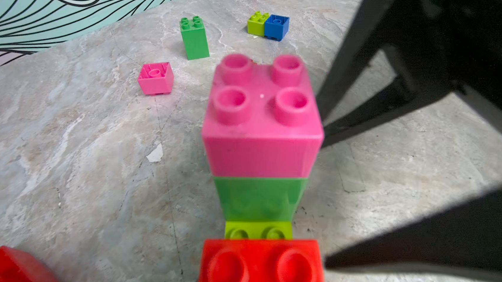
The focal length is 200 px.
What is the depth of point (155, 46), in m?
0.324
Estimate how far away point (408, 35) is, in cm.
8.1
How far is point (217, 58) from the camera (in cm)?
30.0
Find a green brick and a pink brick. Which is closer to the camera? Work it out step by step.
Green brick: pixel (193, 34), depth ≈ 27.5 cm
Pink brick: pixel (263, 129), depth ≈ 4.9 cm
Comparison: 4.9 < 27.5
Closer to the camera: pink brick
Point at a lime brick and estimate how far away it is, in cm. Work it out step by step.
Pixel: (257, 20)
Edges: (254, 34), (260, 12)
Size in the image = √((260 - 254)² + (34 - 12)²) = 23 px
Real size ≈ 3.7 cm
Depth = focal length × real size / size in the image = 200 × 3.7 / 23 = 32.2 cm
